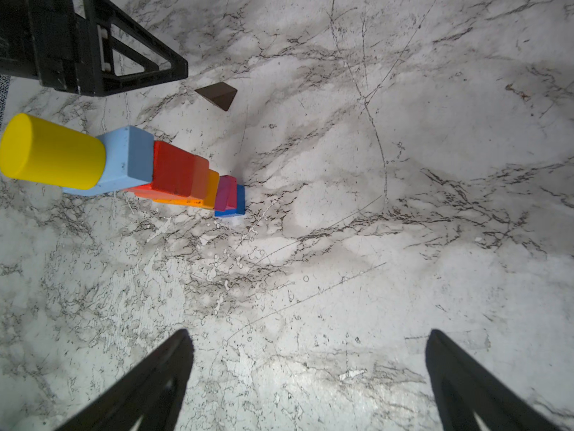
Would it be wrong to deny that the dark brown block located at (220, 93) is to the right of the multicoloured block tower located at (48, 153), from the camera's perspective?
Yes
Which side of the multicoloured block tower located at (48, 153) do I put my fingers on to slide it closer to the gripper, left or right, in the camera view?
Left
With equal real widths, which would appear narrower in the image: the dark brown block located at (220, 93) or the light blue block located at (127, 142)?
The dark brown block
